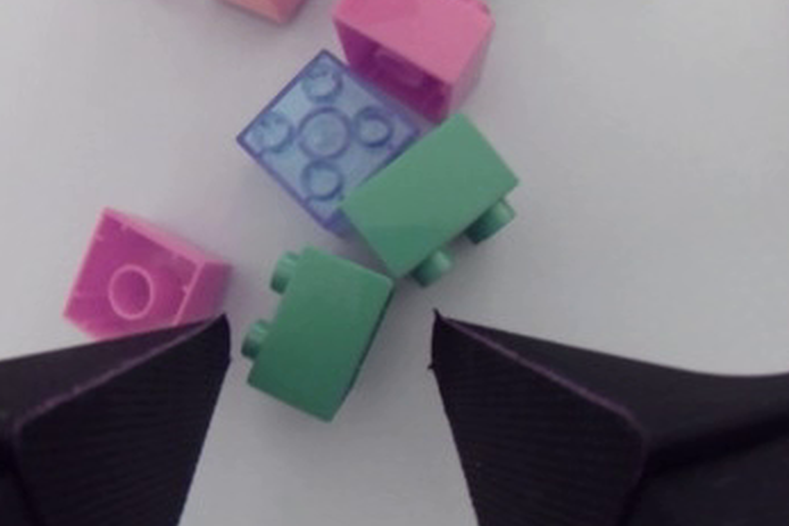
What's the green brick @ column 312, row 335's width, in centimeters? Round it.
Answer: Close to 2 centimeters.
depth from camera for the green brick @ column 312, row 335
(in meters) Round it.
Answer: Roughly 0.10 meters.
